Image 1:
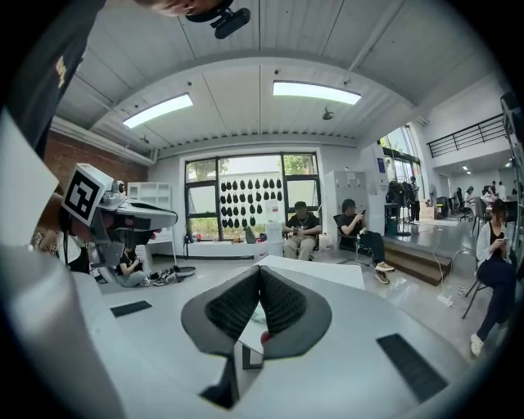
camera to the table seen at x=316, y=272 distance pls 0.67 metres
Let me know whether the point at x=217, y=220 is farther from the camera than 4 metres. No
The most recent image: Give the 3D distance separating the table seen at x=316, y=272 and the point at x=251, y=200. 2.52 metres
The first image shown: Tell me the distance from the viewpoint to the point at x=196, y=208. 3.07 metres
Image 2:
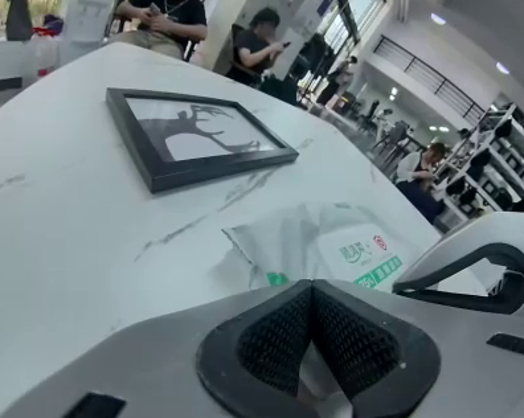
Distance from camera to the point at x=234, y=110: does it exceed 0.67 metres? No
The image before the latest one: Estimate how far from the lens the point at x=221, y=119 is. 2.02 metres
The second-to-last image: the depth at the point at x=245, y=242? 2.81 metres
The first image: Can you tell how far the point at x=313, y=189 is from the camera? 3.10 metres
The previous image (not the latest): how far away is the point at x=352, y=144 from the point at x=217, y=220 4.11 metres
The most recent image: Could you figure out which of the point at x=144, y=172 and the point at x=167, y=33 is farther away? The point at x=167, y=33
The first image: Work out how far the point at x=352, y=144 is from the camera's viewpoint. 2.69 metres
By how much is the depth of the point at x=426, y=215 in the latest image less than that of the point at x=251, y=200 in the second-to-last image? 1.67 metres
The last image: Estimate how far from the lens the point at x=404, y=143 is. 3.05 metres
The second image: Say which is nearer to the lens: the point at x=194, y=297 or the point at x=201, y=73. The point at x=194, y=297
